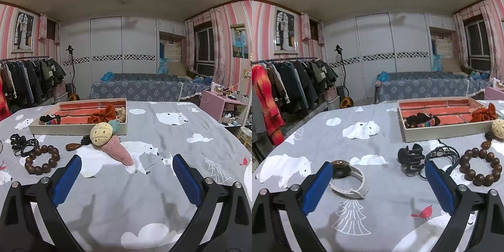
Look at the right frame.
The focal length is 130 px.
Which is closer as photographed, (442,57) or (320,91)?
(320,91)

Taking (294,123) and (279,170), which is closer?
(279,170)

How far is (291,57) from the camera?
5.432 feet

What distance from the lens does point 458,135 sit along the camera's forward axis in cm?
26.2

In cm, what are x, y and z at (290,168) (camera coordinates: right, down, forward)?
(-20.2, 9.8, 22.7)

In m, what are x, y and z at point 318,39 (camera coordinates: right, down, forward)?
(-1.617, -2.356, 2.551)

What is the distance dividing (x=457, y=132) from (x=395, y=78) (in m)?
2.686

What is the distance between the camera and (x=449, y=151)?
213 millimetres

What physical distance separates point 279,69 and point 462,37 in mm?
3905

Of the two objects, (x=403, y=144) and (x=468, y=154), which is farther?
(x=403, y=144)

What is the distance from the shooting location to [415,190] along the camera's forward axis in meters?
0.163

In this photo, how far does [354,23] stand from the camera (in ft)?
8.398

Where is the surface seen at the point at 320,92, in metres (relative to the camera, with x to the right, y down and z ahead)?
(-1.021, -0.601, 2.015)

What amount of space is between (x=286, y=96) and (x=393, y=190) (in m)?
1.455

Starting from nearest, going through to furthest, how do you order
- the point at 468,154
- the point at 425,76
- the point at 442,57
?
the point at 468,154
the point at 425,76
the point at 442,57

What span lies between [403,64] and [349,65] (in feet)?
4.896

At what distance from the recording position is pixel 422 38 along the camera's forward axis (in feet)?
8.844

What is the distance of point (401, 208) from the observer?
141 millimetres

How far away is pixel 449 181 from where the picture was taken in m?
0.070

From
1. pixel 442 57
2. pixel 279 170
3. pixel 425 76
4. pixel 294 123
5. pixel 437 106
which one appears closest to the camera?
pixel 279 170

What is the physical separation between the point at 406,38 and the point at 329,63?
7.490 ft

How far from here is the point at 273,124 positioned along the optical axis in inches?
34.51

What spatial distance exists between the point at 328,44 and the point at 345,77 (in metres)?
1.188
